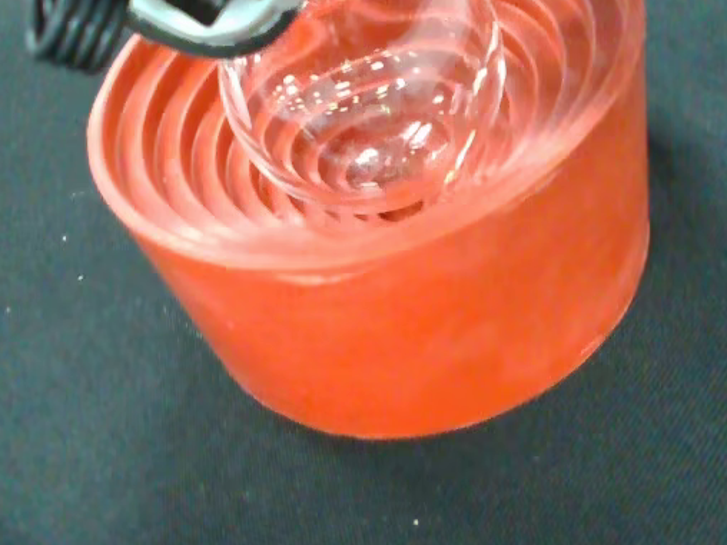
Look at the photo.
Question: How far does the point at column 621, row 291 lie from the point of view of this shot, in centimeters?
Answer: roughly 15.4 cm

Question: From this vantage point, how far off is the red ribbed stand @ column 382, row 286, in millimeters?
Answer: roughly 122 mm

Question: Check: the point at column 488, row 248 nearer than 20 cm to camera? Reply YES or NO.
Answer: YES

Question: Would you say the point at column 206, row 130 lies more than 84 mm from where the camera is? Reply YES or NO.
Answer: YES

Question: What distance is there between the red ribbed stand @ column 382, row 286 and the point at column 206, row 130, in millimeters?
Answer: roughly 58 mm

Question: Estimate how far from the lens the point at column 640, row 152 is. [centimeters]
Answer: roughly 14.5 cm

